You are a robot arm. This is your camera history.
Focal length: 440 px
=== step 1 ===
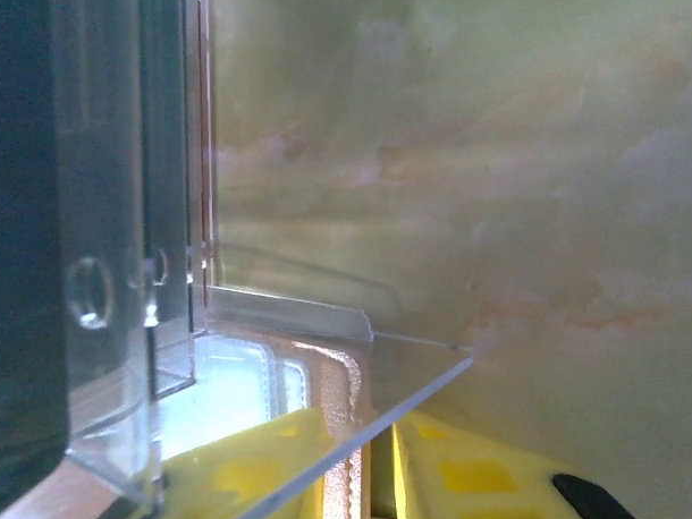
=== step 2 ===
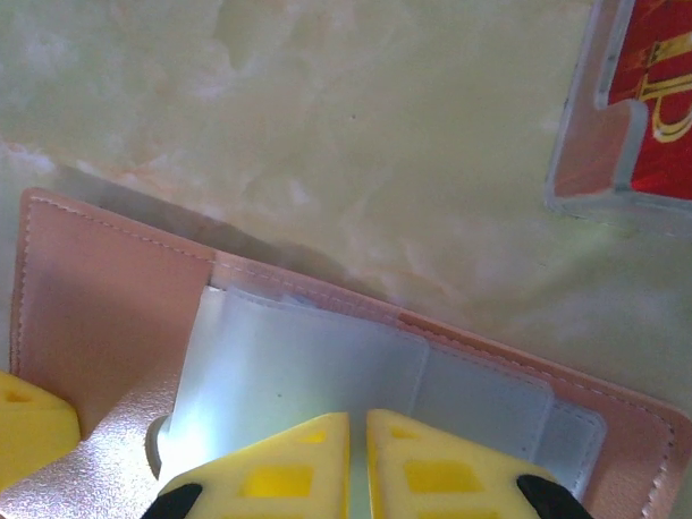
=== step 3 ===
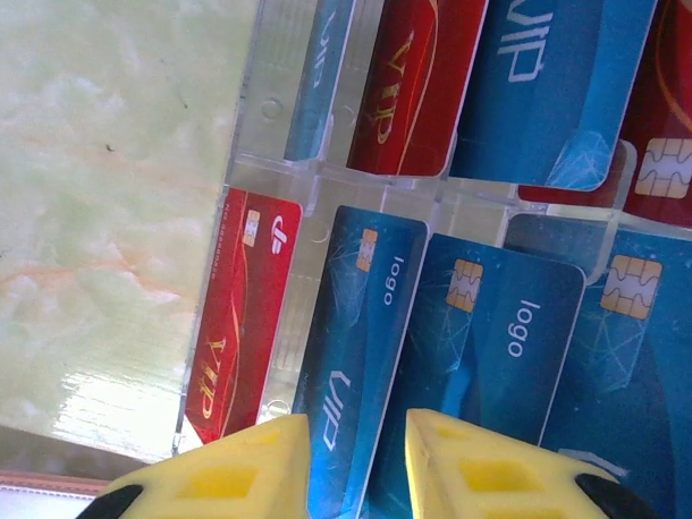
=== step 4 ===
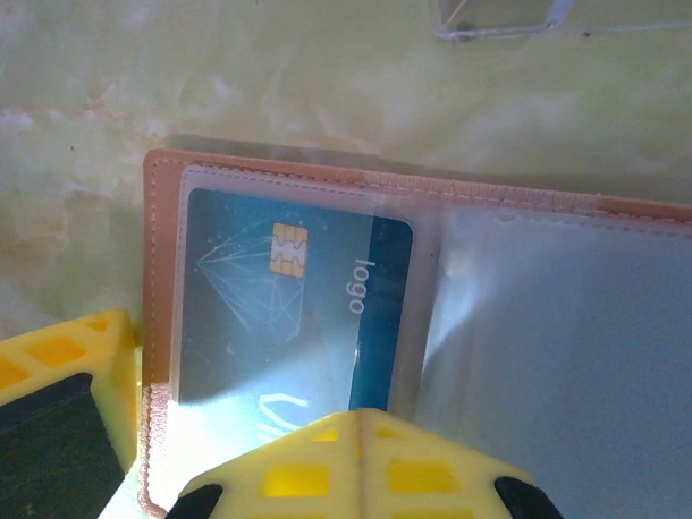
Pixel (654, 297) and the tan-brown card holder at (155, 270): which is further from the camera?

tan-brown card holder at (155, 270)

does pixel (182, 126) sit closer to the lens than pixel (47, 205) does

yes

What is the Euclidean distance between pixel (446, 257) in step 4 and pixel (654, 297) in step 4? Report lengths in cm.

3.4

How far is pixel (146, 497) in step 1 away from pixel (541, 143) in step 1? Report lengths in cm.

8.6

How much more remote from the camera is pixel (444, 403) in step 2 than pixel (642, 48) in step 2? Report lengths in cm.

2.1

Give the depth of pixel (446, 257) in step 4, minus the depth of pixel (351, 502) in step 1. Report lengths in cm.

-2.1

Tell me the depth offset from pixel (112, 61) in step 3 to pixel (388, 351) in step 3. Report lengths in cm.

-4.2

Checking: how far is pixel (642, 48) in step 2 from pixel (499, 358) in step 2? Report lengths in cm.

6.0

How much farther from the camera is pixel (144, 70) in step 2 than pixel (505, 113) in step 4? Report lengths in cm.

3.2

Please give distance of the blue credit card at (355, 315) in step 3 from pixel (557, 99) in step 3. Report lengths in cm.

6.9

